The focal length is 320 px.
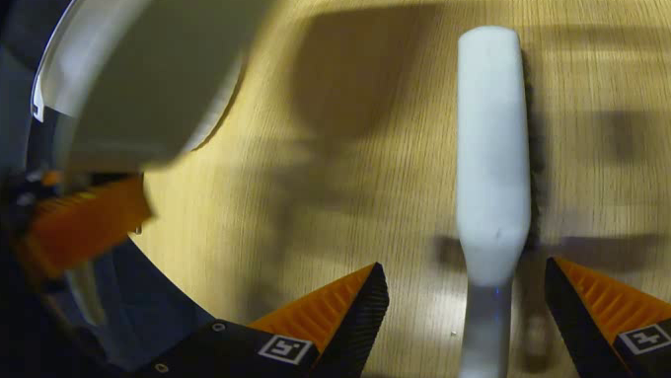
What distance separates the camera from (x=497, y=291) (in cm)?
12.5

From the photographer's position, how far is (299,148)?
268mm

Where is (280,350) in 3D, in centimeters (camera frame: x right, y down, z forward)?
(-2.2, 5.7, 8.7)

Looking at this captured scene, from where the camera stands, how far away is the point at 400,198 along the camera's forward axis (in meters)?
0.20

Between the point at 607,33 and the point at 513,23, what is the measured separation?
68 millimetres

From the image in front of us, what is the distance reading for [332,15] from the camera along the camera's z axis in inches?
10.73

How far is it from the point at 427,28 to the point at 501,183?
15.8 cm

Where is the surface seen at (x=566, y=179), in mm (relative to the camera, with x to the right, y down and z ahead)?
(125, -2, 139)

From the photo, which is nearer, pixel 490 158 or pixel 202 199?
pixel 490 158

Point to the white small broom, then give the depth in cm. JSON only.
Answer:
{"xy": [490, 167], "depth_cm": 12.9}

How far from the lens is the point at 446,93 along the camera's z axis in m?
0.19

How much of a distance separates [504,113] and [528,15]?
0.11 m

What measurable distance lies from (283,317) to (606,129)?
0.20 m

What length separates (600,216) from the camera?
126 mm

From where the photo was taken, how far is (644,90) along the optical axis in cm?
10.8

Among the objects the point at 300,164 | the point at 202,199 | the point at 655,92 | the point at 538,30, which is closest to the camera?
the point at 655,92

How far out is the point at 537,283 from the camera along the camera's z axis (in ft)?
0.48

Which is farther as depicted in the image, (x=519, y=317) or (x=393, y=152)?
(x=393, y=152)
